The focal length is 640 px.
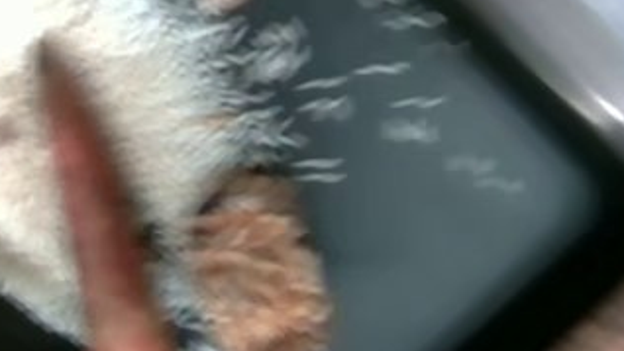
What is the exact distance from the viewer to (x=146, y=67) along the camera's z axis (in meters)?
0.207

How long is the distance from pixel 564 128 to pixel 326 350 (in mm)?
112

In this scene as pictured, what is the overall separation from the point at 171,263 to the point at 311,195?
2.12 inches

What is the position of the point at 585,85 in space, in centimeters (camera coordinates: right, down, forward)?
(9.0, -2.9, 21.5)

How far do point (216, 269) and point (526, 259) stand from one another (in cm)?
10.8

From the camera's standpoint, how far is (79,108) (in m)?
0.207

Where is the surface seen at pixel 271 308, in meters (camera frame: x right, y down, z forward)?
(-0.013, 0.044, 0.208)

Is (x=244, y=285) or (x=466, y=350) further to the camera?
(x=466, y=350)

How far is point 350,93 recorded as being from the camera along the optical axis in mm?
212

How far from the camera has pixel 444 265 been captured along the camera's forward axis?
0.736ft

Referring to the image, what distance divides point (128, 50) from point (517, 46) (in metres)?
0.126

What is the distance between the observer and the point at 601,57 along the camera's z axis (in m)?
0.213

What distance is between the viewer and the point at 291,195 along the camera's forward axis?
0.713ft

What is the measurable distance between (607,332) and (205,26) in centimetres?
17.9

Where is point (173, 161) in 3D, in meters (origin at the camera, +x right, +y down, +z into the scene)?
(-0.047, -0.004, 0.214)

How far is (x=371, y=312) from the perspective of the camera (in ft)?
0.746

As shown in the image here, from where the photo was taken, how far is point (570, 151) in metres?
0.218

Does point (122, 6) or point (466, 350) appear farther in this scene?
point (466, 350)

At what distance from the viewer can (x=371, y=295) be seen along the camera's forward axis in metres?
0.226

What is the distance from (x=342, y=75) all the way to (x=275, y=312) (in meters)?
0.081
